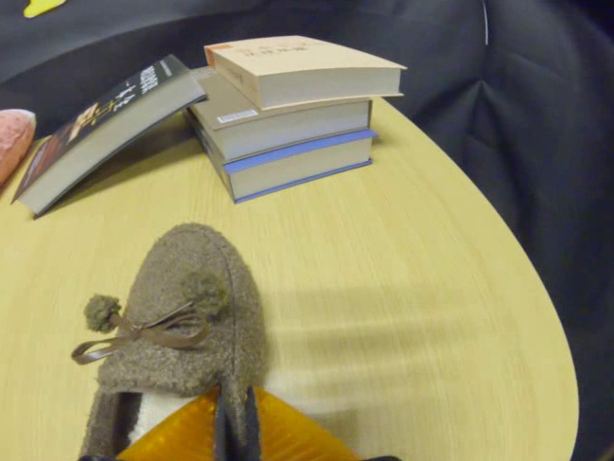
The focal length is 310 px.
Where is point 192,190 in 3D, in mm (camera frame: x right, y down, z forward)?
(-116, -49, 297)

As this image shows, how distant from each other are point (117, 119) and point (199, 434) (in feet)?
1.04

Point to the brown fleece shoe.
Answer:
(187, 327)

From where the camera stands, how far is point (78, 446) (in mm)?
103

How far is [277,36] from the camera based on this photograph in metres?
0.52

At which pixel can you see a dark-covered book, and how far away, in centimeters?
(103, 132), 25.1 centimeters

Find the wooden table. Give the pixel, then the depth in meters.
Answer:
(411, 289), 0.216 meters

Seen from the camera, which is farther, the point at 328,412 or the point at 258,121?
the point at 258,121

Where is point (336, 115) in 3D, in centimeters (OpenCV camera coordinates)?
(3.4, -13.1, 28.6)

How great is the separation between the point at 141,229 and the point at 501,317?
12.89 inches

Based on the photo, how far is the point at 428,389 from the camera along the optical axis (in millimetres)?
158

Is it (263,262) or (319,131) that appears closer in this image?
(263,262)

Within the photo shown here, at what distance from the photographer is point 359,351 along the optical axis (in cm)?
17.9

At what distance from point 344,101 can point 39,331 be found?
37.1 cm

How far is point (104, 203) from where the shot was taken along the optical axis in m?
0.28

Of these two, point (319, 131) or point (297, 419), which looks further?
point (319, 131)

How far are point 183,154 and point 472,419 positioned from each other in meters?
0.43

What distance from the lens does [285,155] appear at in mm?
278

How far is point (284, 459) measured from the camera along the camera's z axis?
70mm

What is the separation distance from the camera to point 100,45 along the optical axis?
1.328 feet
